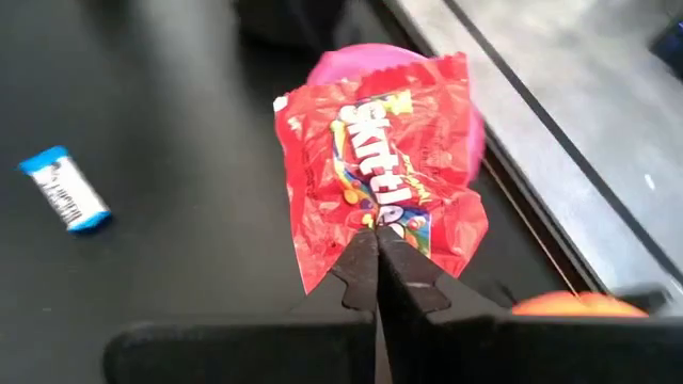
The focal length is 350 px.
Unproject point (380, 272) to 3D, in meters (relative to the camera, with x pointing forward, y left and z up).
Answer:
(0.090, -0.010, -0.021)

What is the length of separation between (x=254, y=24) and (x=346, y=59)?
16.4 centimetres

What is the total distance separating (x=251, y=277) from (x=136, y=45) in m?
0.313

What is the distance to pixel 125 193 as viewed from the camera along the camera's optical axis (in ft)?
1.089

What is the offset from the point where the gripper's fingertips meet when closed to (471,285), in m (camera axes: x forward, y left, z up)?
(0.247, -0.124, -0.079)

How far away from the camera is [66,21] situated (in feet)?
1.334

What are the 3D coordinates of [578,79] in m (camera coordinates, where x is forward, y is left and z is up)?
(1.893, -1.311, 0.609)

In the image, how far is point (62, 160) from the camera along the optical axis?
332mm

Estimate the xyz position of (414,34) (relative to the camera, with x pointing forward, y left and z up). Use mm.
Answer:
(483, -103, 217)

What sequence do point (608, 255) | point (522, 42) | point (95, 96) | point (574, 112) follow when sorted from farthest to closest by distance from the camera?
point (522, 42) → point (574, 112) → point (608, 255) → point (95, 96)

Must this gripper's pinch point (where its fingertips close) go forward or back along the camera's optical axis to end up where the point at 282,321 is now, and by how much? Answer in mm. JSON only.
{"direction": "back", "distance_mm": 74}

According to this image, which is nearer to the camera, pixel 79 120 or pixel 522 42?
pixel 79 120

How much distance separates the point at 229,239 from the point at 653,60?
2813mm

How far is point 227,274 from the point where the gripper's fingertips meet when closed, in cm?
24.5

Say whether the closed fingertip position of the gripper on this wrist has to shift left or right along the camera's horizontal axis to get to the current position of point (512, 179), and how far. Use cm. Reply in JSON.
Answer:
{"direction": "right", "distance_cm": 19.3}

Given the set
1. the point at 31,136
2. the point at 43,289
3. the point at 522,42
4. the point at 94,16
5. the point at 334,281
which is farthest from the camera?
the point at 522,42

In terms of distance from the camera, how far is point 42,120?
349mm

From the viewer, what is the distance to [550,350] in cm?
3.5

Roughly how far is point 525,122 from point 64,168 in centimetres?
178.7

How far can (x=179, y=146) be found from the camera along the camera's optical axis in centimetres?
36.3

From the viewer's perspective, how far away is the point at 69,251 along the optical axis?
0.302 meters

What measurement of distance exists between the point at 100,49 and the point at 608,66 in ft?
8.177

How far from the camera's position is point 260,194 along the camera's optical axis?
14.06 inches

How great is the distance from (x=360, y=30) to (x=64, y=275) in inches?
17.51

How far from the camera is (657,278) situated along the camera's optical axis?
141.8cm

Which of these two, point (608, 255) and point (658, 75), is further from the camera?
point (658, 75)
